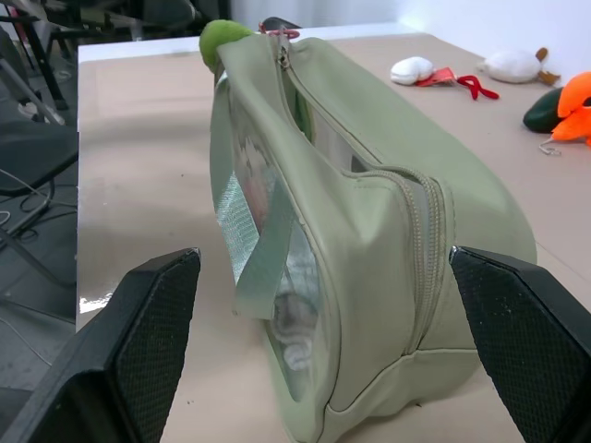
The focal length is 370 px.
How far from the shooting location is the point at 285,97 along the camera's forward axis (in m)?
0.212

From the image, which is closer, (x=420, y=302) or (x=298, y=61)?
(x=420, y=302)

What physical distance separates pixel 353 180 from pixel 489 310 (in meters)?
0.075

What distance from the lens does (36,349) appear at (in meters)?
1.006

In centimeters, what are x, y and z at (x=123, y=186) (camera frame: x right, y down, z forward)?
(-17.4, -3.7, 37.2)

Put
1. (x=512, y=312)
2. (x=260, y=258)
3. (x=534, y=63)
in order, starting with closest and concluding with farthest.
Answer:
(x=512, y=312) < (x=260, y=258) < (x=534, y=63)

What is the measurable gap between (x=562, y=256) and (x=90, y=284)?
0.390 metres

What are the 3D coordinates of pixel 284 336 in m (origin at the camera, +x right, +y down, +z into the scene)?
(-0.005, 0.063, 0.204)

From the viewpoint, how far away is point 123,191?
36.6 cm

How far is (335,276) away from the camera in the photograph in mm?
120

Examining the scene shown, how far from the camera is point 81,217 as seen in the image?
0.333m

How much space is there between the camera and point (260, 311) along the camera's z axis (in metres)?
0.189

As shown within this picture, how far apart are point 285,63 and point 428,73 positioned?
0.463 metres

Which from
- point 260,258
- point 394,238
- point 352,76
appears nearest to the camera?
point 394,238

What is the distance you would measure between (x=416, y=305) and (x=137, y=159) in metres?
0.365

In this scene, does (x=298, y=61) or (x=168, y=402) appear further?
(x=298, y=61)

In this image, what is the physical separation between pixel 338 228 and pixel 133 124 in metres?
0.438

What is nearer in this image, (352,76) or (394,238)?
(394,238)

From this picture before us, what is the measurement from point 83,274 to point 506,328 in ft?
0.969

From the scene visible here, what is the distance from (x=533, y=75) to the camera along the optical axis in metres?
0.641

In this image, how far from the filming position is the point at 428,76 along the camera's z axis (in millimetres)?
600

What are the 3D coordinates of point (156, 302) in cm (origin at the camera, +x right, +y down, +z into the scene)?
(-2.7, 1.5, 7.1)

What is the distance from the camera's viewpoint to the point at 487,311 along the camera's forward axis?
0.084 metres
